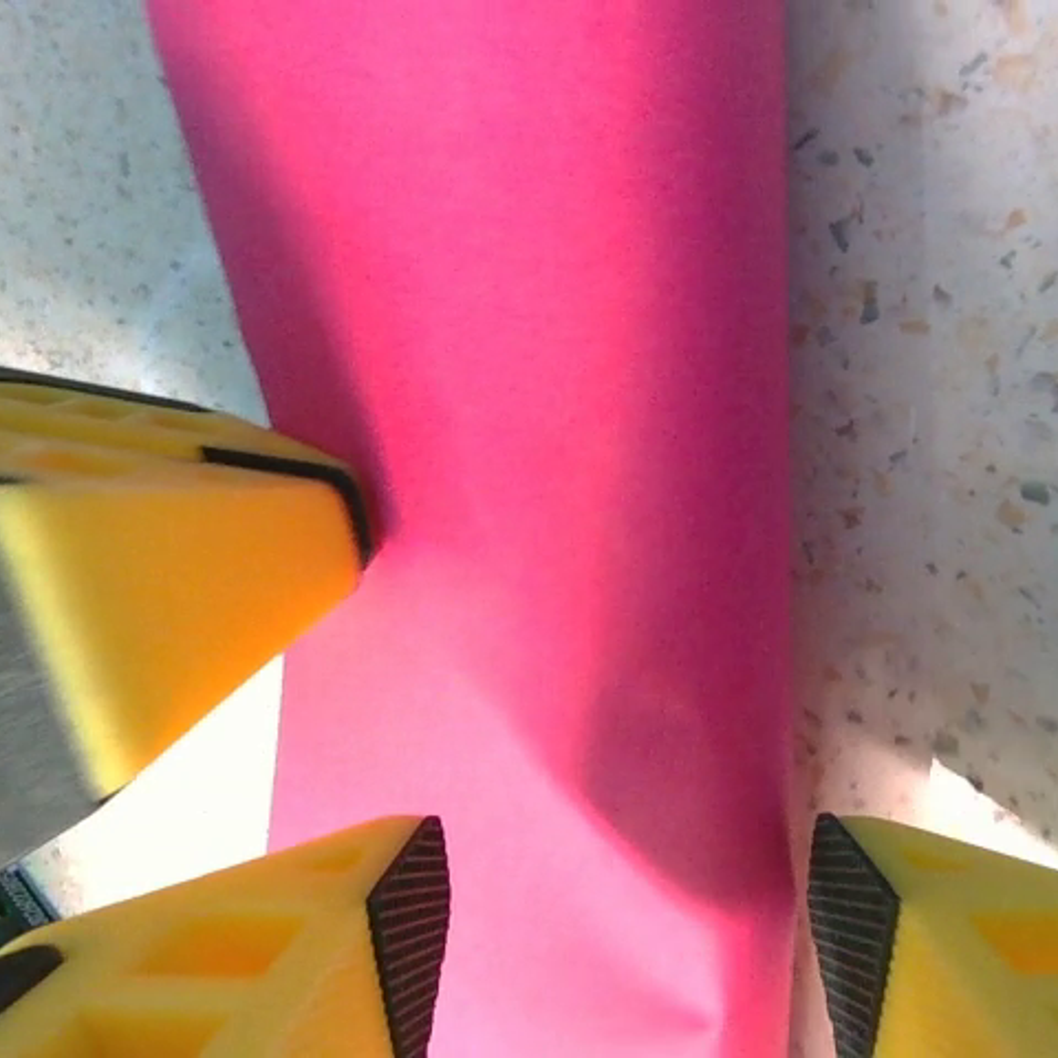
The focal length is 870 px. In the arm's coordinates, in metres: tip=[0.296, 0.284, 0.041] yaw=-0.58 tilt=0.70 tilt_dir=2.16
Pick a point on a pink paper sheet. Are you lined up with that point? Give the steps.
Pink paper sheet: pixel (497, 214)
Going straight down, the gripper lands at: (694, 809)
Gap right in the picture ≈ -0.025 m
Gap up in the picture ≈ 0.070 m
Picture right, in the arm's axes = (cos(yaw), sin(yaw)) = (cos(-0.58), sin(-0.58)) = (0.836, -0.548)
Picture up, in the arm's axes = (-sin(yaw), cos(yaw)) = (0.548, 0.836)
Move = gap right * picture right + gap up * picture up = -0.025 * (0.836, -0.548) + 0.070 * (0.548, 0.836) = (0.017, 0.072) m
Goal = tip + move = (0.296, 0.284) + (0.017, 0.072) = (0.313, 0.356) m
Length of the move = sqrt(0.017^2 + 0.072^2) = 0.074 m
Lined up (within 0.02 m)? 0.074 >= 0.02, so no
